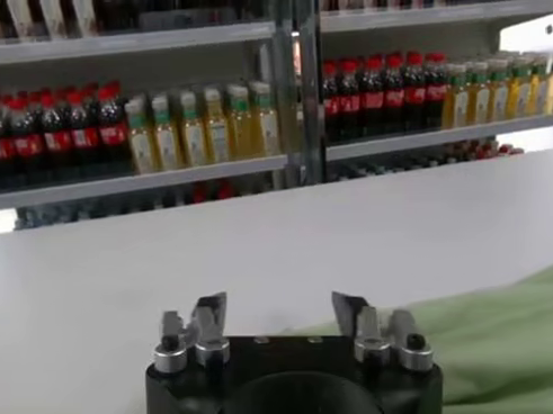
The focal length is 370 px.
### What's the distance to the point at 337,137 from the camera position?
1148 millimetres

### What's the camera depth reading for the point at 135,171?
1027 millimetres

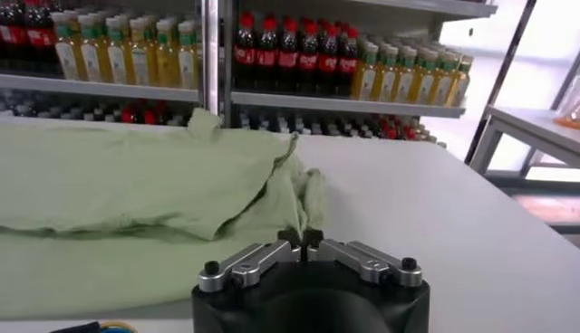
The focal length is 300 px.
### What's the distance to the point at 327,61 from the camera position?
1016 millimetres

### What's the camera depth reading for the shirt at 119,181?
347 millimetres

